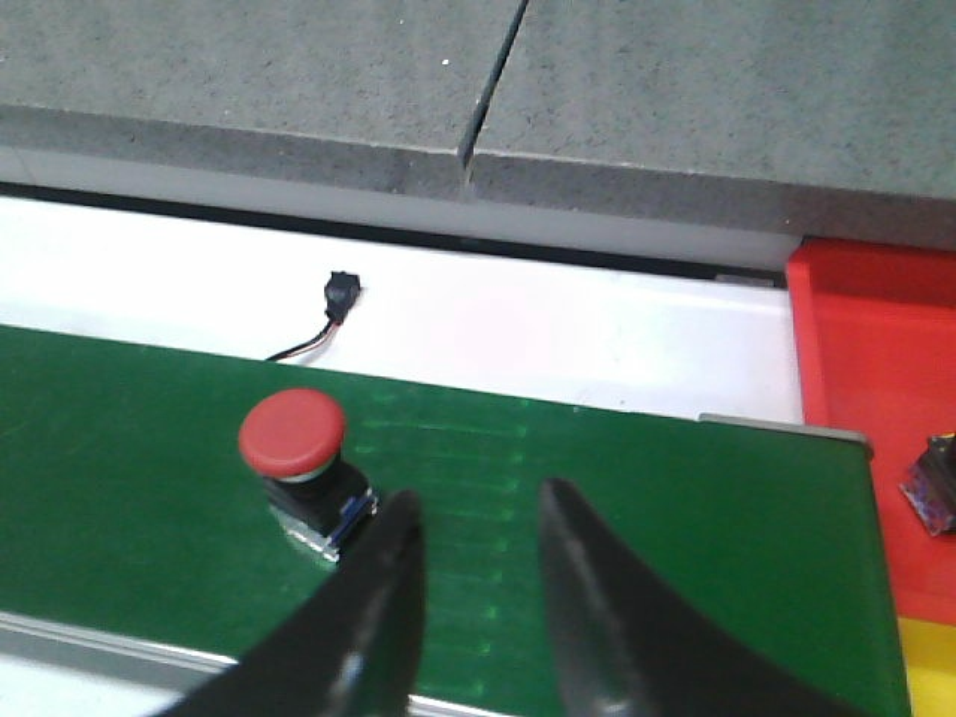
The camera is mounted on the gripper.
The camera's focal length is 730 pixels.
remaining TCP advance to the red button: 13.4 cm.
remaining TCP advance to the small black plug located at (344, 290): 37.8 cm.
fingertip-to-small black plug located at (344, 290) lateral offset: Left by 9.3 cm.
the red button side-to-side offset from the fingertips: Left by 6.7 cm.
